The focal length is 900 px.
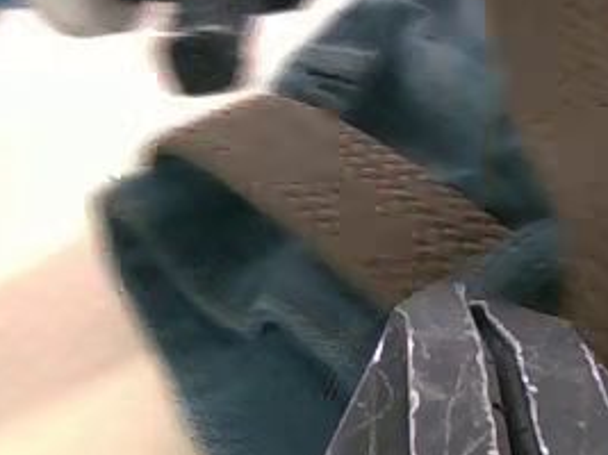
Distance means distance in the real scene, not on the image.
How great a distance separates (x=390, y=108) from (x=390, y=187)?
0.063m

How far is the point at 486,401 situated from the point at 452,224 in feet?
0.318

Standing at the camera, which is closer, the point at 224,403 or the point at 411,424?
the point at 411,424

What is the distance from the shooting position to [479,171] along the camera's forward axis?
0.195 meters

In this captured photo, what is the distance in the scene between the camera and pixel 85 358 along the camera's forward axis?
0.249 m

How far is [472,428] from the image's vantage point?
0.067m

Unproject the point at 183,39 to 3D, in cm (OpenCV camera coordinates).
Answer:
(-1.6, -2.6, 12.6)

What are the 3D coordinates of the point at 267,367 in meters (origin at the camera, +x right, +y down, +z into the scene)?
(-0.007, 0.029, 0.185)

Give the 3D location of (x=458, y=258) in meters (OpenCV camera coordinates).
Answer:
(0.028, 0.006, 0.157)

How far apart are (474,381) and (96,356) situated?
19.0 centimetres

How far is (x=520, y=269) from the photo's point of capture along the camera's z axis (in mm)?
146

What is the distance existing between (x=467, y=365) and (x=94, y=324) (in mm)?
198

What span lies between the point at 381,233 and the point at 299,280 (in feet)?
0.091

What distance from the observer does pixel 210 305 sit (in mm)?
200

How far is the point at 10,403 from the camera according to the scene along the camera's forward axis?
0.835 ft

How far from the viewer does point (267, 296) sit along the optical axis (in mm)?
191

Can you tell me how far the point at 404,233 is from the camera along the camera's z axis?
0.165m

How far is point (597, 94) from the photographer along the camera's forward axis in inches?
5.51

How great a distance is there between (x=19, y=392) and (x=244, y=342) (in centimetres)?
9.3
